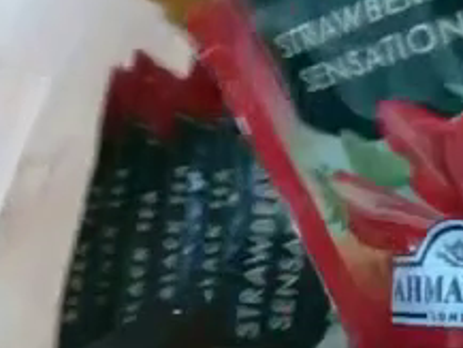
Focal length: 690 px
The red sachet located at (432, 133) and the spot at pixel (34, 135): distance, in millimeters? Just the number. 186
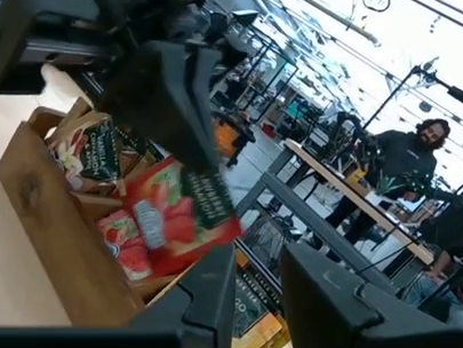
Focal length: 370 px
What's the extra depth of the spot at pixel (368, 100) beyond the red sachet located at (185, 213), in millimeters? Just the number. 3553
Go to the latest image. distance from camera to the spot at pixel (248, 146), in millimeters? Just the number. 4242
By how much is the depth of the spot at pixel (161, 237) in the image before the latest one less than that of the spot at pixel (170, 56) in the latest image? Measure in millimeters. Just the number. 84
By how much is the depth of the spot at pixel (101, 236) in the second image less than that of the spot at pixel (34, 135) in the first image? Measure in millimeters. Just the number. 34
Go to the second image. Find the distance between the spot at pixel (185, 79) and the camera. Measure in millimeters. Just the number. 217
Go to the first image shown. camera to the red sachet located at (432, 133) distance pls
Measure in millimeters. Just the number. 97
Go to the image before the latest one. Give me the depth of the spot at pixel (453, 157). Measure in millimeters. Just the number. 95
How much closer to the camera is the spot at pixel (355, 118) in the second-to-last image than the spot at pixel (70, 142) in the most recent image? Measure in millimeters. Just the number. 146
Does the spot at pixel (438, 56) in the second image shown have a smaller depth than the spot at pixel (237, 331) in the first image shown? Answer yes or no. No.
